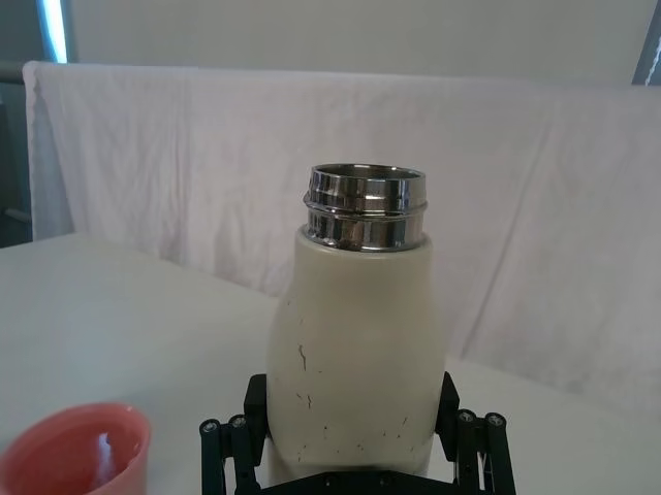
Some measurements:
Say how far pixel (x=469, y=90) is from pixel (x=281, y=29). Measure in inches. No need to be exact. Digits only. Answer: 20
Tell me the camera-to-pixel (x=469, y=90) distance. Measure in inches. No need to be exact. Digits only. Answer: 18
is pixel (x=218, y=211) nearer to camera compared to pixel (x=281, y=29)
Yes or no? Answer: yes
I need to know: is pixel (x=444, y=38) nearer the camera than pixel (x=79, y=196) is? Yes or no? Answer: yes
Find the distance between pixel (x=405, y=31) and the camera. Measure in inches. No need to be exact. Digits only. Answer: 28
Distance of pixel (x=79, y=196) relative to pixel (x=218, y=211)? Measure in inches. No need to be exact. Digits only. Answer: 15
